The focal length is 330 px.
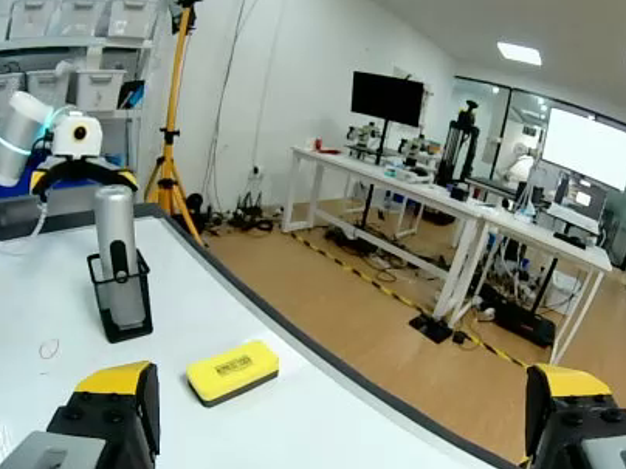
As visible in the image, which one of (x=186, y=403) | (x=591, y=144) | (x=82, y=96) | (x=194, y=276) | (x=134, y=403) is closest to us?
(x=134, y=403)

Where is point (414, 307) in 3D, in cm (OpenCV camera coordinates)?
(65.8, 48.0, 203.0)

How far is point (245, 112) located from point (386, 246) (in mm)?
1684

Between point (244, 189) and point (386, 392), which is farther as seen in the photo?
point (244, 189)

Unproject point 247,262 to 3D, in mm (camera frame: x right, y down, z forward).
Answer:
(-460, 194, 2245)

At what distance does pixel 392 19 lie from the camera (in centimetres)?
350.9

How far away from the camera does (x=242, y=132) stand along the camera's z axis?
9.164 ft

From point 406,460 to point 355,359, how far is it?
1.294 metres

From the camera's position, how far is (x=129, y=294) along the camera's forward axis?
35.9cm

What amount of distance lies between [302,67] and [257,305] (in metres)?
3.003

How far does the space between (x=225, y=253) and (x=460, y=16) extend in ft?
11.983

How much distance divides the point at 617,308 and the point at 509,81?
418.7cm

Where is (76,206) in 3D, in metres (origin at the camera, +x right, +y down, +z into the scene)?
(-1.598, -0.176, 1.775)

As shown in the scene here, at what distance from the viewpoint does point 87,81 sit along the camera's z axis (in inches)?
49.08

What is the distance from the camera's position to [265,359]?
0.366 m

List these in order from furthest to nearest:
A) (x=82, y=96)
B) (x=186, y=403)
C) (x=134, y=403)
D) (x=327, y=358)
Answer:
(x=82, y=96), (x=327, y=358), (x=186, y=403), (x=134, y=403)

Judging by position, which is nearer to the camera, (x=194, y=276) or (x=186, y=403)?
(x=186, y=403)

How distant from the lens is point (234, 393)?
32.8 cm

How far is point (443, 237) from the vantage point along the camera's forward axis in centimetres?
356.3

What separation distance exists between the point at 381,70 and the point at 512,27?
5.843 ft

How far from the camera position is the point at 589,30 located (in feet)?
6.084

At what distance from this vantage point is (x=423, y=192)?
5.939ft

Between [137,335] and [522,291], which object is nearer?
[137,335]
